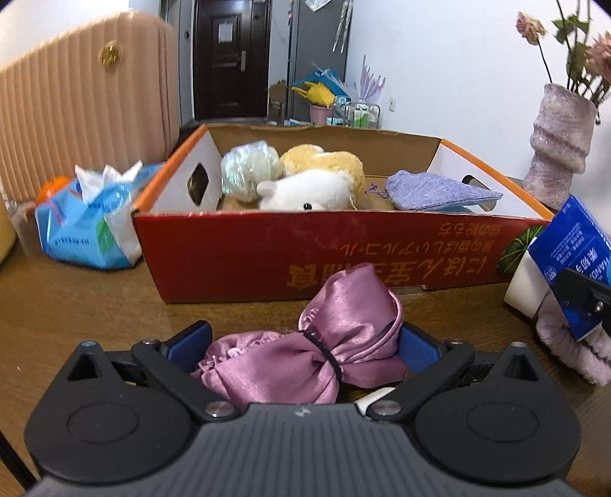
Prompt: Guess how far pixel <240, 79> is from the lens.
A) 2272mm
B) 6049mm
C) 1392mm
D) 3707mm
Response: D

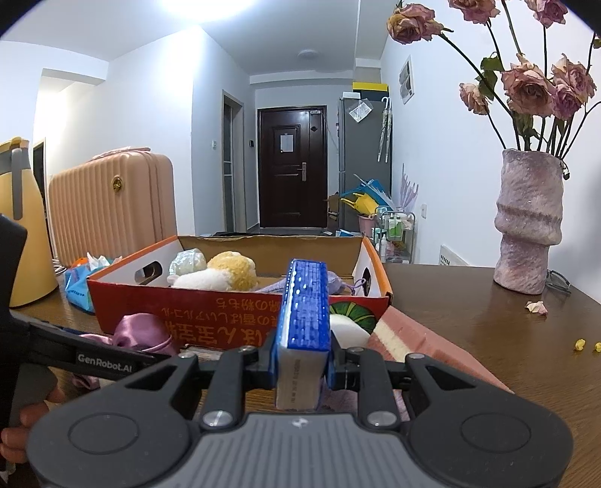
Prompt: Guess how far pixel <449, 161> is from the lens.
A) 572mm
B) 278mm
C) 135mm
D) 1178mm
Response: D

